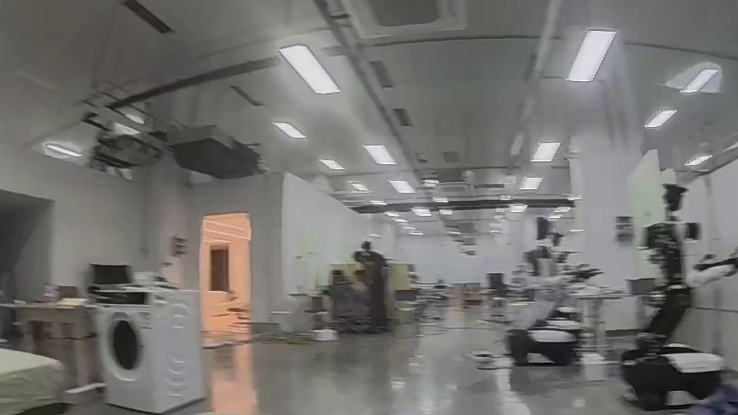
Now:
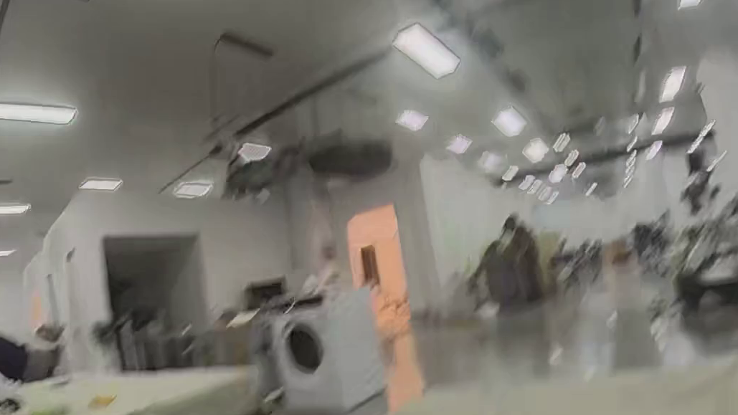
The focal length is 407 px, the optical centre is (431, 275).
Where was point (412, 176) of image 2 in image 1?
[274, 187]
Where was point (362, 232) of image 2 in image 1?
[216, 232]
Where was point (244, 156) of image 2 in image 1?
[118, 128]
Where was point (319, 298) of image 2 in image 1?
[144, 296]
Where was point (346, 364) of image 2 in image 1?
[162, 368]
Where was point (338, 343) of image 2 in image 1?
[157, 345]
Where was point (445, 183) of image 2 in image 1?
[306, 200]
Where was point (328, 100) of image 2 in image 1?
[209, 93]
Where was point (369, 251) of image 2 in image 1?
[221, 252]
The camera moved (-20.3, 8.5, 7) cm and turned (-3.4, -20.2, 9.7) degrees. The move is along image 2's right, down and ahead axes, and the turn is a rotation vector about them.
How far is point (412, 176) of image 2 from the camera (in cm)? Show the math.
Same point in image 1: (274, 187)
Lens distortion: too large to triangulate
Depth ~ 805.1 cm
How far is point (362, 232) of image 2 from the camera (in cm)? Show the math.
Same point in image 1: (216, 232)
Lens distortion: too large to triangulate
Depth ~ 843.3 cm
